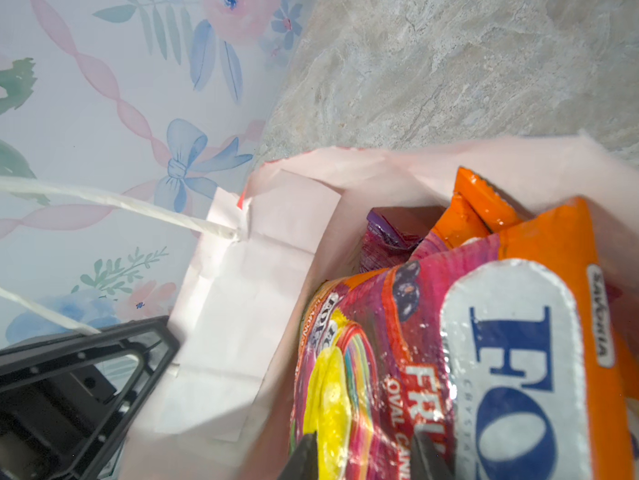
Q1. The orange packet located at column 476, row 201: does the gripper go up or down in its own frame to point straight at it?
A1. up

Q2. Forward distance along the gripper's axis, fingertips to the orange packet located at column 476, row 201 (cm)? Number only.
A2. 4.2

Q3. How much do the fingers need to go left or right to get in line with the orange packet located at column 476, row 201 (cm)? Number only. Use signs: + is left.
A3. -4.0

